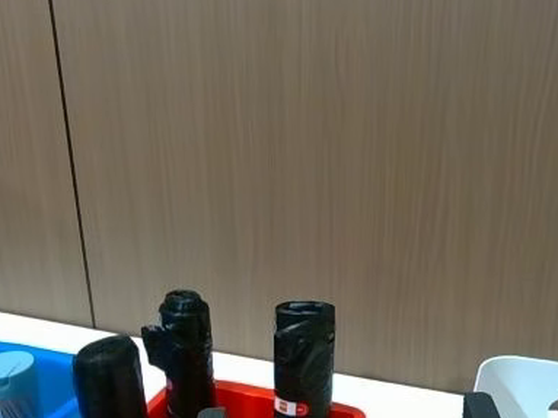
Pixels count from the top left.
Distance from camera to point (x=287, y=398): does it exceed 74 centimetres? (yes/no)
No.
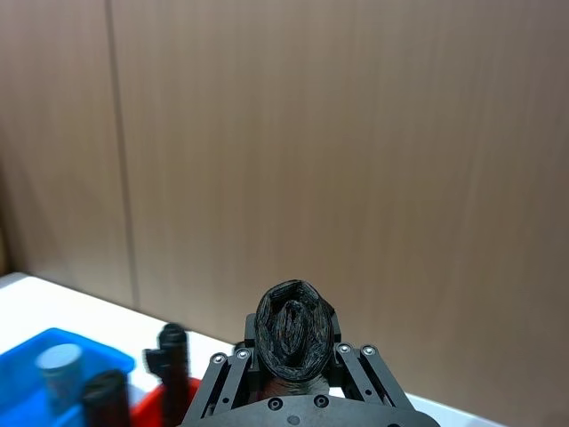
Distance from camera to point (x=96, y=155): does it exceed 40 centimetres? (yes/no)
Yes.
